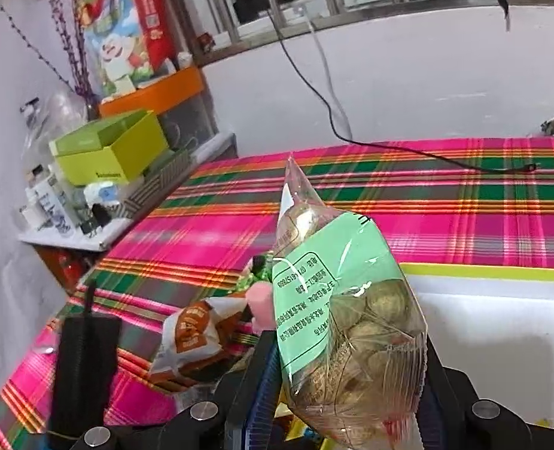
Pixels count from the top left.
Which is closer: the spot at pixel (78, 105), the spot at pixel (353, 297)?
The spot at pixel (353, 297)
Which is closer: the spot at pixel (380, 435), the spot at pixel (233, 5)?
The spot at pixel (380, 435)
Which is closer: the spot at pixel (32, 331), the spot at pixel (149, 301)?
The spot at pixel (149, 301)
